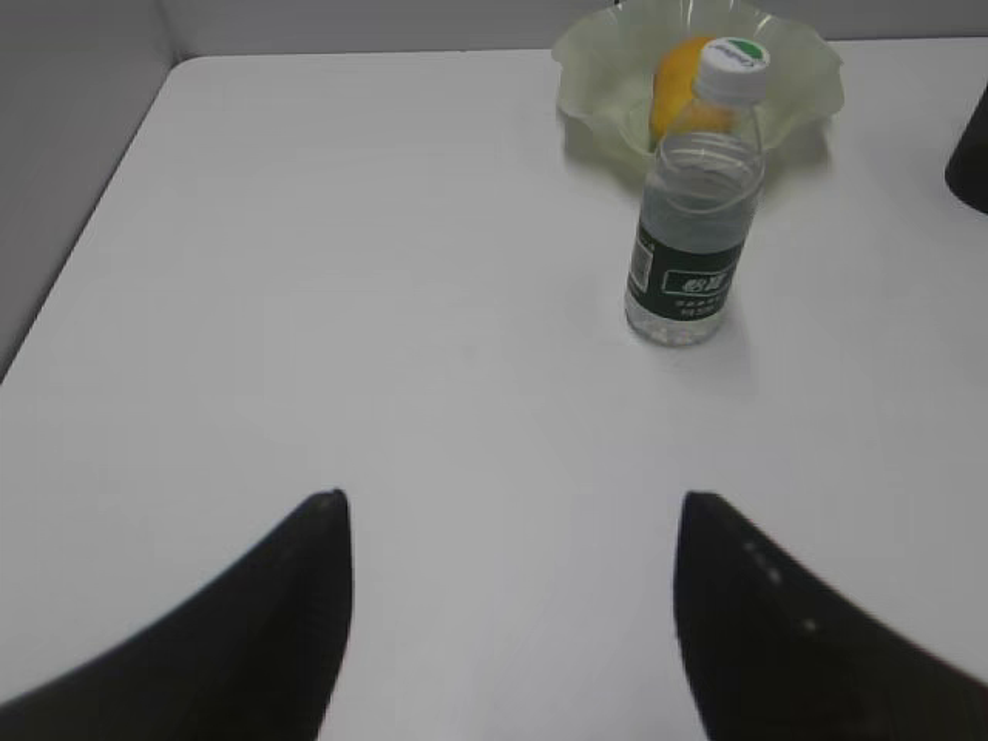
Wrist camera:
You point straight at the bottle seen at x=707, y=169 after moving 9.7 centimeters right and 2.3 centimeters up.
Along where the gripper points, the separation between its tips and the bottle seen at x=707, y=169 is 26.8 centimeters.
